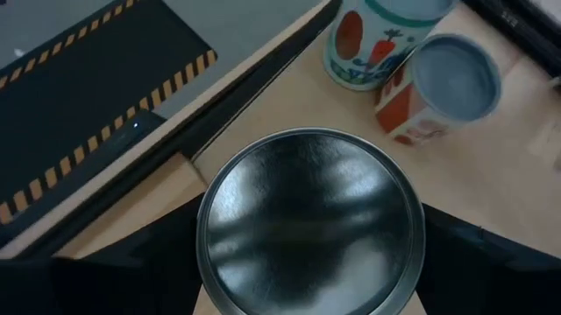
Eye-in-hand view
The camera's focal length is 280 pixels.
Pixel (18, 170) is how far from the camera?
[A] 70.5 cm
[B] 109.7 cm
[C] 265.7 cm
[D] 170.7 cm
B
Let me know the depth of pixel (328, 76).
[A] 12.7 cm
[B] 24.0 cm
B
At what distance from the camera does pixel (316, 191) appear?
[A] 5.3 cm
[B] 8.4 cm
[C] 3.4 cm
B
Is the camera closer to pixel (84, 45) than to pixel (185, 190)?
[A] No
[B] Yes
A
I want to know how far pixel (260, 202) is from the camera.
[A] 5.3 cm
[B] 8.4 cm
B
